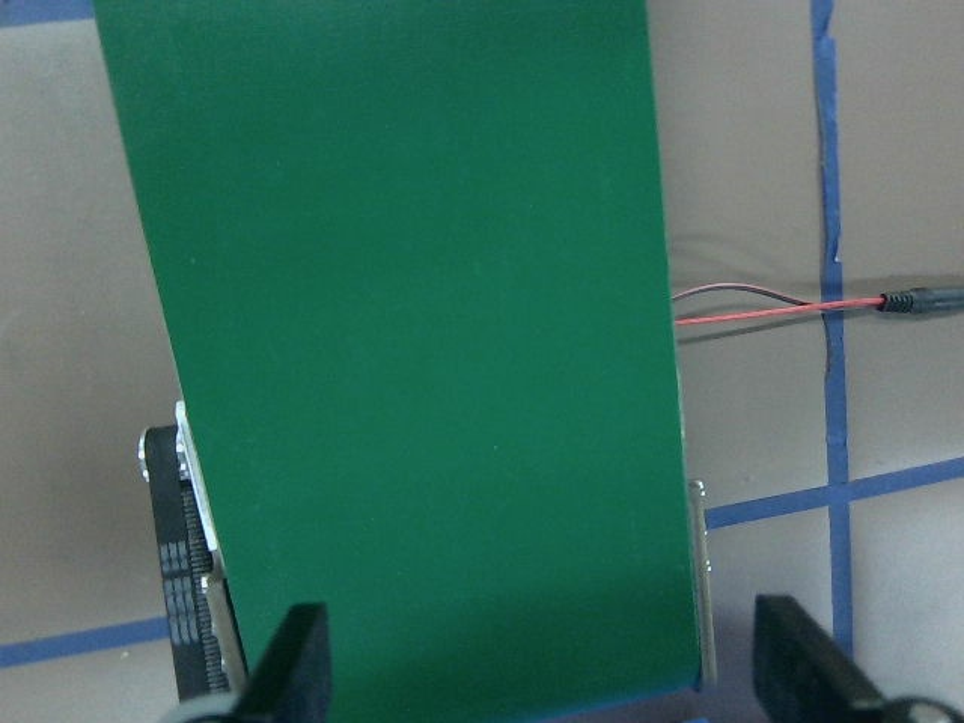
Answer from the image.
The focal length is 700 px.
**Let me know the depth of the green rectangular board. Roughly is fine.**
20 cm

